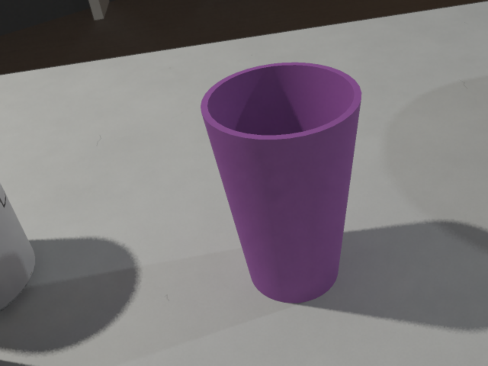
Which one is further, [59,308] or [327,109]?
[59,308]

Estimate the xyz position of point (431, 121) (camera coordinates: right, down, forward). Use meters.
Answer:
(0.139, -0.045, 0.387)

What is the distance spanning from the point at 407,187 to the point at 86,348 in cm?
20.9

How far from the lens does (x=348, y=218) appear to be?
31.2 centimetres

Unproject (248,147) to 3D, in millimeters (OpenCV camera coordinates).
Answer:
(2, -14, 202)

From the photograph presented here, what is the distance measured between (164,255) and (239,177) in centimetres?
10.8

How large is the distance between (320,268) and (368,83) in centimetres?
24.1

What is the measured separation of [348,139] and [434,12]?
1.356 ft

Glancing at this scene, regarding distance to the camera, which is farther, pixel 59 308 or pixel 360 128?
pixel 360 128

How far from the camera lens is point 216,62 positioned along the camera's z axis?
51.6 cm

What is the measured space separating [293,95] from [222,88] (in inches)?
1.46

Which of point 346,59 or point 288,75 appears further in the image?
point 346,59

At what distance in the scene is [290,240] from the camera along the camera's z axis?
23.4cm

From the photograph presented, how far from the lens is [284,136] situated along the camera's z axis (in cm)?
19.7

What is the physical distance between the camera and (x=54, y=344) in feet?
0.86

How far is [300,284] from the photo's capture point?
256 millimetres

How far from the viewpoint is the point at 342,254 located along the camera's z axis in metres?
0.29

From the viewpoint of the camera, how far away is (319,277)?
25.7 centimetres

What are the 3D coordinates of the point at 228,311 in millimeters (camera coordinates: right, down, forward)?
(-8, 65, 266)

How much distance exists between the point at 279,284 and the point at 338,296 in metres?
0.03

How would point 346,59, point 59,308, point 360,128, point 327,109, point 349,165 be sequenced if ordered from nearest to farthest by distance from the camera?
1. point 349,165
2. point 327,109
3. point 59,308
4. point 360,128
5. point 346,59

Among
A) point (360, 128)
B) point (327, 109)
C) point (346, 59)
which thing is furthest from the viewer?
point (346, 59)

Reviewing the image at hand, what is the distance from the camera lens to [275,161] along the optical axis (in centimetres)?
20.3
